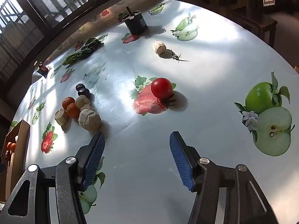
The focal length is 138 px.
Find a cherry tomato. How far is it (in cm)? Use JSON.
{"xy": [161, 88], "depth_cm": 18.0}
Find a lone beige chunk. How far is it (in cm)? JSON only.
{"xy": [159, 47], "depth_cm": 25.0}
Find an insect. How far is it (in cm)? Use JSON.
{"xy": [175, 57], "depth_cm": 23.8}
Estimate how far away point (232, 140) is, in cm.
11.7
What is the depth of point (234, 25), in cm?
16.3
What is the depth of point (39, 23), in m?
1.080
